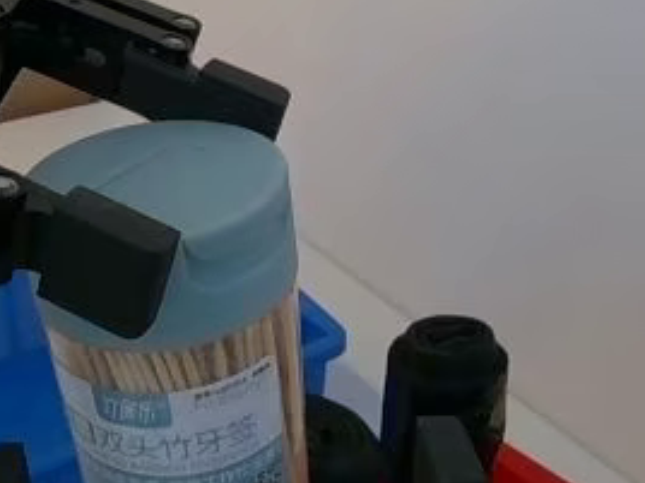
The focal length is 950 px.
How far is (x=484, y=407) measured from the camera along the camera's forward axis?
0.339 meters

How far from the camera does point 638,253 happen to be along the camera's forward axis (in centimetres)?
48.0

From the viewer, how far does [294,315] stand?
0.180m

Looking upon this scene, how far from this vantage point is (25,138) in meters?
0.853

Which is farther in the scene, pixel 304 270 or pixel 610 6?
pixel 304 270

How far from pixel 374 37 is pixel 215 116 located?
1.356ft

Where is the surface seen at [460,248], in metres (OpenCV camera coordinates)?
(0.081, 0.003, 0.582)

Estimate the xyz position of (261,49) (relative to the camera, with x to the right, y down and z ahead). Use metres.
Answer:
(-0.046, -0.142, 0.693)

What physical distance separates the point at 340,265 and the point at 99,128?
0.317 meters

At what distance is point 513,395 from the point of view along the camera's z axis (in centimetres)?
58.3

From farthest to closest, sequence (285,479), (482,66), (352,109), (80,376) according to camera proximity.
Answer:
(352,109)
(482,66)
(285,479)
(80,376)

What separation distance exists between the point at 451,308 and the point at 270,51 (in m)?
0.226

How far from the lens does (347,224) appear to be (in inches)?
26.48

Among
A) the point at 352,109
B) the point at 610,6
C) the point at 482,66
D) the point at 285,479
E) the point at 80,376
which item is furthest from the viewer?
the point at 352,109

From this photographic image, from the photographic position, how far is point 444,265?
60.0 cm

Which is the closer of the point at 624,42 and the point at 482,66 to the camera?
the point at 624,42

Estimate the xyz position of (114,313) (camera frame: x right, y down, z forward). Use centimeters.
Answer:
(-3.2, 1.1, 14.4)

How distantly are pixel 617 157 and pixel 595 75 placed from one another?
41 mm

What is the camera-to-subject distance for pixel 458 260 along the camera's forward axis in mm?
588

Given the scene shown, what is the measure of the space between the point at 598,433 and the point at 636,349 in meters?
0.063

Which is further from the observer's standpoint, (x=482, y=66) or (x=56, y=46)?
(x=482, y=66)

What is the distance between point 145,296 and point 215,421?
37 mm

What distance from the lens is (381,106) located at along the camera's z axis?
0.604m
